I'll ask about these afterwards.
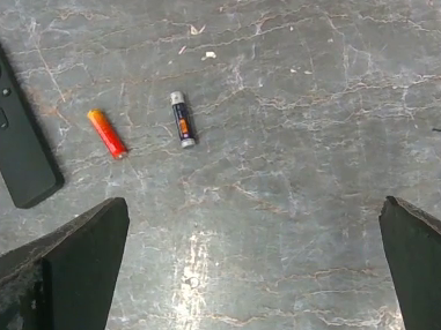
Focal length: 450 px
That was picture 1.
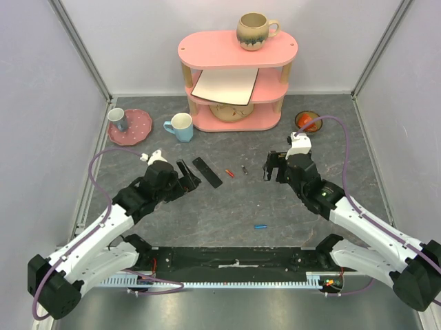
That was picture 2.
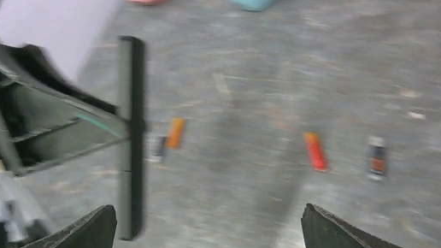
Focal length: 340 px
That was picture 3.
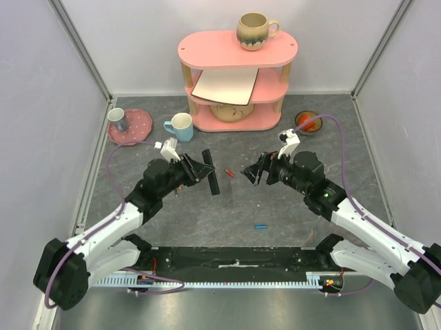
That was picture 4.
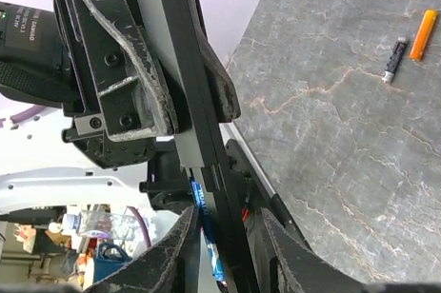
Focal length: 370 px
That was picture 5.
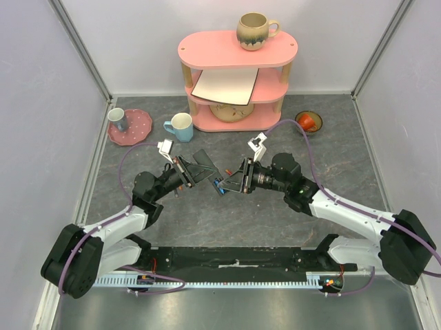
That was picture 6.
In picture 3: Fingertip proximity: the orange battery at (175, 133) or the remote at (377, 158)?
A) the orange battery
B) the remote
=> B)
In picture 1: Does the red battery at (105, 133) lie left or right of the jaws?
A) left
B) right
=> A)
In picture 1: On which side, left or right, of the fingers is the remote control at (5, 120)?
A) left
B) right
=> A)
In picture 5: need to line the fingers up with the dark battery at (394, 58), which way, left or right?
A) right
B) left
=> A)
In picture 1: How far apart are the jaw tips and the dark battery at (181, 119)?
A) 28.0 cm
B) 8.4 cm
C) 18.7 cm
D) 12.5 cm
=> C)
